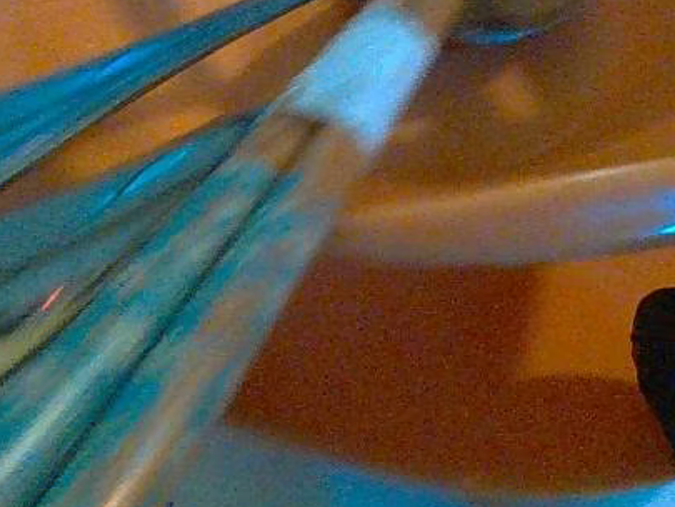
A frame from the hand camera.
The actual distance between the spot at pixel 515,30 and the spot at pixel 555,14 is close to 0.009 m.
The distance of the spot at pixel 530,332 from the spot at pixel 480,119 is about 0.050 m.
The spot at pixel 555,14 lies at roughly 0.133 m from the camera.
The straight-line distance between the spot at pixel 569,472 and the spot at pixel 490,75 is 0.080 m.
